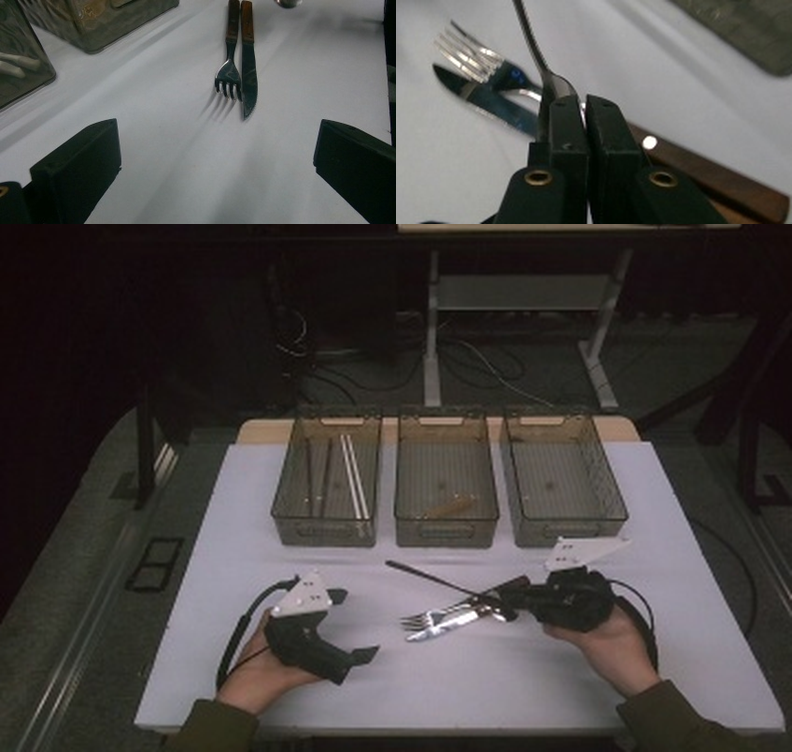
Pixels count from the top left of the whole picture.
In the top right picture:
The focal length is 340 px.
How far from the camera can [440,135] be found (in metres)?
0.18

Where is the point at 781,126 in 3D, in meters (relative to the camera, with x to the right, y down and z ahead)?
(0.091, 0.007, 0.182)

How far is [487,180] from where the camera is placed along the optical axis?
168 millimetres

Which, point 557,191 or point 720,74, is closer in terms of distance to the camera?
point 557,191

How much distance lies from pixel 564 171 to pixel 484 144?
11.7 cm

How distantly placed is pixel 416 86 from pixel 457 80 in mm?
28

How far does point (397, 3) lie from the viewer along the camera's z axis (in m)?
0.25

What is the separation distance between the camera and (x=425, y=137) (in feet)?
0.60

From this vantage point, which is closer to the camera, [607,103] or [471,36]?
[607,103]

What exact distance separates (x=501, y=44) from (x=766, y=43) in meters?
0.15

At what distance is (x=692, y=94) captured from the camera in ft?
0.63

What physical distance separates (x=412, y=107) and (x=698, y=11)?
18.3cm

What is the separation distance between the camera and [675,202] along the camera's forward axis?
0.07 meters

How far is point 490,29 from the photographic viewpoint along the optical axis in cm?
22.7

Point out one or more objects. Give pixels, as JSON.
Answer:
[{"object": "slender metal utensil", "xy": [517, 3]}]

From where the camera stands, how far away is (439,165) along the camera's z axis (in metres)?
0.17

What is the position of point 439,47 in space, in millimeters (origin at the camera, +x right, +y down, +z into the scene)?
(-106, -44, 219)

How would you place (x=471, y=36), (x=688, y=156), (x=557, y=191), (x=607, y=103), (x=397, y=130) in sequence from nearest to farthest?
(x=557, y=191) → (x=607, y=103) → (x=688, y=156) → (x=397, y=130) → (x=471, y=36)
